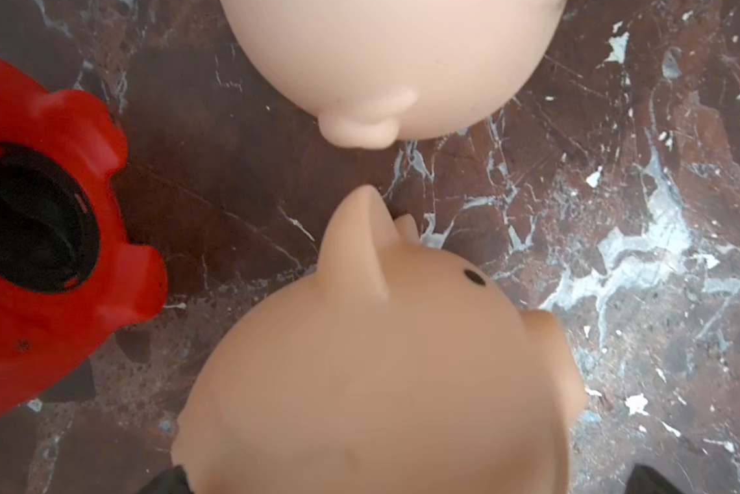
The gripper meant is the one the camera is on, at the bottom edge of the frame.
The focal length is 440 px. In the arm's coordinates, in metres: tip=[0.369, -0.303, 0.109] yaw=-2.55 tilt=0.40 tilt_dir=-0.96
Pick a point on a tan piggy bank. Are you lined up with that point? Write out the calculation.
Tan piggy bank: pixel (376, 429)
Spot straight below the gripper: (404, 491)
Offset right in the picture ~ -0.007 m
Offset up in the picture ~ 0.012 m
Picture right, in the arm's axes = (cos(yaw), sin(yaw)) = (cos(-2.55), sin(-2.55)) = (-0.830, -0.558)
Picture up, in the arm's axes = (-sin(yaw), cos(yaw)) = (0.558, -0.830)
Move = offset right * picture right + offset up * picture up = -0.007 * (-0.830, -0.558) + 0.012 * (0.558, -0.830) = (0.013, -0.006) m
Target = tip + move = (0.369, -0.303) + (0.013, -0.006) = (0.382, -0.309) m
Distance to move = sqrt(0.013**2 + (-0.006)**2) = 0.014 m
Lined up (within 0.02 m)? 0.014 < 0.02, so yes
